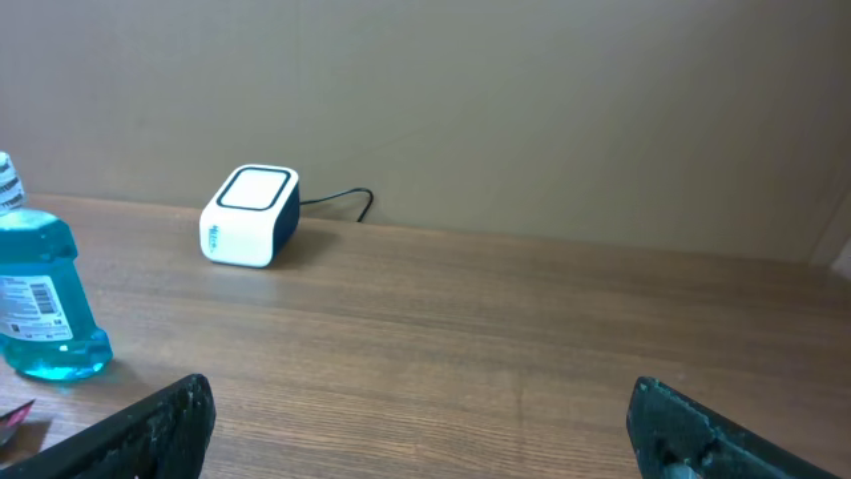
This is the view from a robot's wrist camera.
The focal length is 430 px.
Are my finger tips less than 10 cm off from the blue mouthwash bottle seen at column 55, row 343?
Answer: No
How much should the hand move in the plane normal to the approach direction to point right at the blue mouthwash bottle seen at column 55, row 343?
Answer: Left by 27.5 cm; down by 13.4 cm
